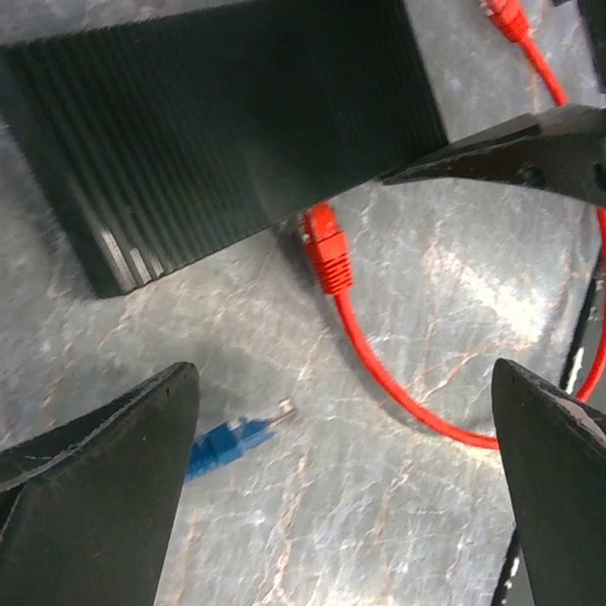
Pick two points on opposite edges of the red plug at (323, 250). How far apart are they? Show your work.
Real span ≈ 1.5 cm
Edge pixels: (309, 257), (346, 241)
Span in pixels = √((346 − 309)² + (257 − 241)²) = 40 px
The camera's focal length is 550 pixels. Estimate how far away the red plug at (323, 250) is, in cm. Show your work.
Depth = focal length × real span ÷ span in pixels = 550 × 1.5 ÷ 40 = 20.6 cm
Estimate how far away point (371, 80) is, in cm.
19.1
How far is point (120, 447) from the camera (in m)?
0.10
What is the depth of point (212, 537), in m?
0.19
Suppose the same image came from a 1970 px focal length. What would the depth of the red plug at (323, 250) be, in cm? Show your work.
Depth = focal length × real span ÷ span in pixels = 1970 × 1.5 ÷ 40 = 73.9 cm
